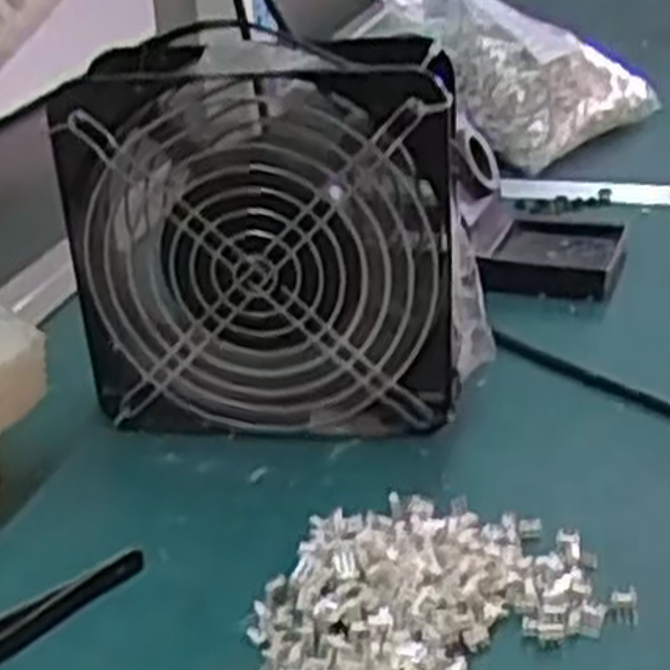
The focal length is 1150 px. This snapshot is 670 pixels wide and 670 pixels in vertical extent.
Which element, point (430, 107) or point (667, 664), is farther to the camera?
point (430, 107)

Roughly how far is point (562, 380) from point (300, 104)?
0.588ft

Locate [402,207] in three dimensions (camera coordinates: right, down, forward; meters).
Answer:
(0.025, -0.047, 0.425)

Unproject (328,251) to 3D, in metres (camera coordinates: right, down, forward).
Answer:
(-0.002, -0.031, 0.433)

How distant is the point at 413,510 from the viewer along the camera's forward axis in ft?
1.353

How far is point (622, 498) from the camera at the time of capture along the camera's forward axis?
1.394ft

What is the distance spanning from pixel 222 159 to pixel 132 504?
136 mm

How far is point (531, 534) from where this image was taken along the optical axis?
401 mm

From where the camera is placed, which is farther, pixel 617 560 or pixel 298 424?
pixel 298 424

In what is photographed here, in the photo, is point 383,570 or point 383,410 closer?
point 383,570

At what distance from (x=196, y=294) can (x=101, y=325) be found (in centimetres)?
4.7

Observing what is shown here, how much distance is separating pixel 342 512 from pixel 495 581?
2.59 inches

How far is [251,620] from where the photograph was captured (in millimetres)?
371

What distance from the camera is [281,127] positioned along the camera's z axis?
41.2 cm

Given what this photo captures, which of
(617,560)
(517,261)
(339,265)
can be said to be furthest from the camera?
(517,261)

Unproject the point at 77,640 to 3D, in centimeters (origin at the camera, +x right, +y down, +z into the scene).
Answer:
(-8.4, 9.9, 36.6)

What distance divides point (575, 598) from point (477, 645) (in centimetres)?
3.9

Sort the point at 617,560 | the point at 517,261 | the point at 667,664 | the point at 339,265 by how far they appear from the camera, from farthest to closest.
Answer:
the point at 517,261
the point at 339,265
the point at 617,560
the point at 667,664

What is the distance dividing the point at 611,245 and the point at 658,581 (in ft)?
0.892

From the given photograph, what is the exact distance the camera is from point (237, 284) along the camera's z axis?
445 millimetres

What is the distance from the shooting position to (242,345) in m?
0.457

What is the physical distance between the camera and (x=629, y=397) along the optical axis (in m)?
0.488

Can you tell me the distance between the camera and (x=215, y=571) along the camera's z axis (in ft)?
1.311
